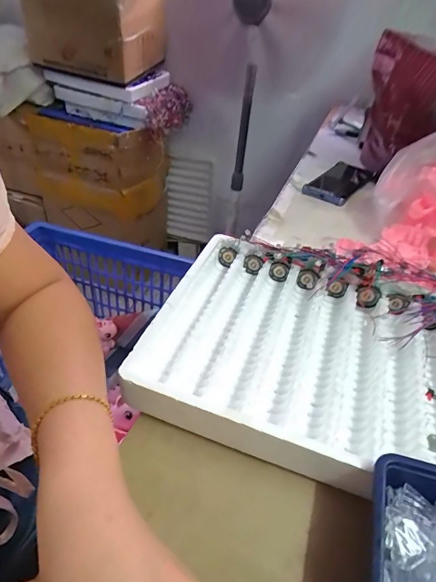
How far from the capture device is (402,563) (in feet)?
0.67

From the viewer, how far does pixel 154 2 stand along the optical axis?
4.052ft

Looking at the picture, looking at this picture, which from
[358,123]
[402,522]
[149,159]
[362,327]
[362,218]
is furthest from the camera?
[149,159]

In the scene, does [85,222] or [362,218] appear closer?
[362,218]

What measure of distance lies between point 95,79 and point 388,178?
1.04 meters

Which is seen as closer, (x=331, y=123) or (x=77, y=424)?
(x=77, y=424)

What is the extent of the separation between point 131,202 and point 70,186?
9.13 inches

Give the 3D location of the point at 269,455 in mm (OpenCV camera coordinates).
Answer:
(39, 126, 280)

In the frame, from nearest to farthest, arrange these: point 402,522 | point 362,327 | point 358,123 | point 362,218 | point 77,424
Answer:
point 77,424
point 402,522
point 362,327
point 362,218
point 358,123

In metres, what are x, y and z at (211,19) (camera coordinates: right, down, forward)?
(-0.023, -0.740, 1.114)

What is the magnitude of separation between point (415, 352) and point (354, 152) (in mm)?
694

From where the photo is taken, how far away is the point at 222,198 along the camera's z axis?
1.62 metres

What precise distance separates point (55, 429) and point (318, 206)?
0.62m

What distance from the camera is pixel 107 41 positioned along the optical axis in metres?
1.12

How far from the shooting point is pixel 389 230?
0.57 meters

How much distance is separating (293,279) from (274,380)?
13.4cm

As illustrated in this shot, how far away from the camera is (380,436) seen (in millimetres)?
282

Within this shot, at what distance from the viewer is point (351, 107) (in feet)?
3.49

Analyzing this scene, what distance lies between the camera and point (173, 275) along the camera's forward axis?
106.9 centimetres

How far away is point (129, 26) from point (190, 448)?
1.26 metres

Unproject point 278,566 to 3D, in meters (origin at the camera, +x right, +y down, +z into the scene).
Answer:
(0.039, 0.179, 0.233)

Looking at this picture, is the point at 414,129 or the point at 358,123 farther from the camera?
the point at 358,123

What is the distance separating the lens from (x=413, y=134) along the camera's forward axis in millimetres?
698
